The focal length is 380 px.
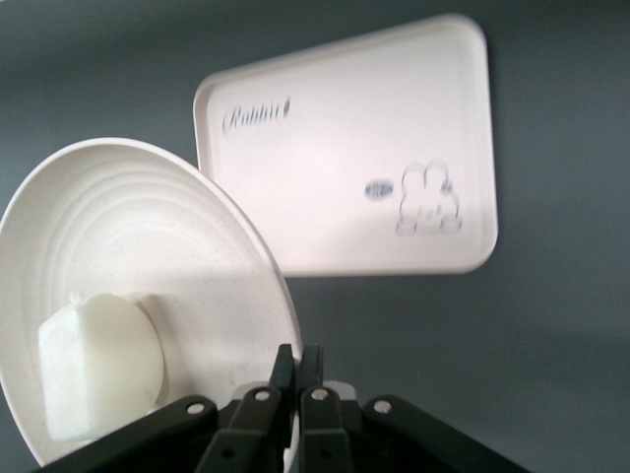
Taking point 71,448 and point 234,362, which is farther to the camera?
point 71,448

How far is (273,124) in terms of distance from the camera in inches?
15.77

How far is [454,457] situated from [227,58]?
432mm

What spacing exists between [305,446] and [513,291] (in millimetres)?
307

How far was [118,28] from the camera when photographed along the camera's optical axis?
468 mm

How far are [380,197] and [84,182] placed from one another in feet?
0.838

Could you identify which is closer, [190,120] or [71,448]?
[71,448]

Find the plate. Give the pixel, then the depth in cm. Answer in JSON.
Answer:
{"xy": [157, 236], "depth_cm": 18.2}

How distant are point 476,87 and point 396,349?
0.256 metres

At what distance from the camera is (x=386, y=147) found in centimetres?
36.2

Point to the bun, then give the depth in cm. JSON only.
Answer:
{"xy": [95, 364], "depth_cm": 16.5}

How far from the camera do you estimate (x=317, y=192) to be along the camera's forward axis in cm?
39.1

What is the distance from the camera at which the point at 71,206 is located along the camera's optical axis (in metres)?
0.187

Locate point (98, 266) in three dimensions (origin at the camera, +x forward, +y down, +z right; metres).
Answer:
(0.196, 0.015, -0.113)

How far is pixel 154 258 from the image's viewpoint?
7.35 inches

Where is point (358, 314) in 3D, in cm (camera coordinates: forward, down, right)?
(39.3, 7.9, 4.2)

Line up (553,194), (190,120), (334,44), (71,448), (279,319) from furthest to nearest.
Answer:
(190,120) → (334,44) → (553,194) → (71,448) → (279,319)

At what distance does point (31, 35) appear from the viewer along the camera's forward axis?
522mm

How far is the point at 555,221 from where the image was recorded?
1.057 feet
